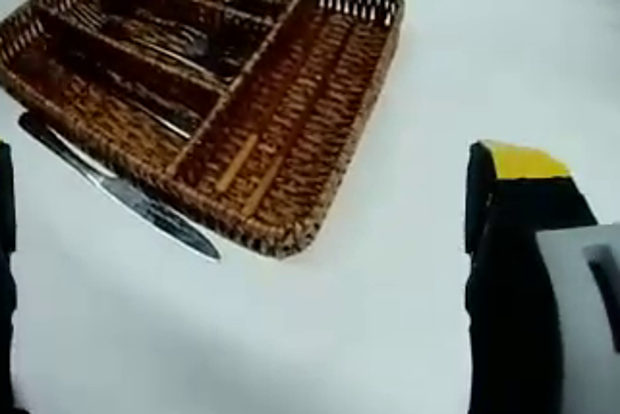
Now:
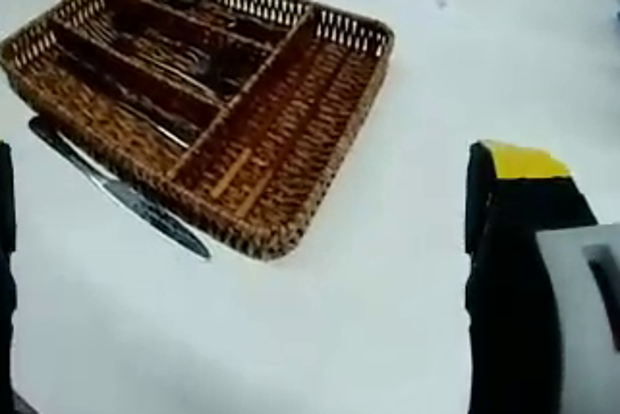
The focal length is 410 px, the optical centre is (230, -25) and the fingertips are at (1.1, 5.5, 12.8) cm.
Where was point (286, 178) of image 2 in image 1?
[298, 166]
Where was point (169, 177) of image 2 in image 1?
[168, 173]
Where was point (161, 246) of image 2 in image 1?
[166, 246]
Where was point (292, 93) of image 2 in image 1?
[298, 71]
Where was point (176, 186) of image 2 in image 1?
[177, 184]
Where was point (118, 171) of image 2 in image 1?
[115, 167]
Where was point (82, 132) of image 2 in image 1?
[73, 128]
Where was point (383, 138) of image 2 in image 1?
[396, 113]
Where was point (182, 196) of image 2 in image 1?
[184, 194]
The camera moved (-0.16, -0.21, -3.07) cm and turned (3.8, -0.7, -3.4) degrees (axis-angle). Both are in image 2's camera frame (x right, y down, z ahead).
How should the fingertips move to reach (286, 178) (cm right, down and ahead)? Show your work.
In image 1: (298, 166)
Lens distortion: too large to triangulate
Depth ≈ 30.4 cm
Right of the camera ≈ 4.6 cm
Down from the camera ≈ 16.7 cm
From the fingertips = (right, down, depth) − fingertips = (4.6, 16.7, 30.4) − (1.1, 5.5, 12.8) = (3.5, 11.2, 17.6) cm
Would closing now pinch that exact spot? no
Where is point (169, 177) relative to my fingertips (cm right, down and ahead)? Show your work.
In image 1: (168, 173)
Lens distortion: too large to triangulate
Depth ≈ 26.6 cm
Right of the camera ≈ -4.4 cm
Down from the camera ≈ 14.5 cm
From the fingertips = (right, down, depth) − fingertips = (-4.4, 14.5, 26.6) − (1.1, 5.5, 12.8) = (-5.5, 9.0, 13.8) cm
Would closing now pinch that exact spot? no
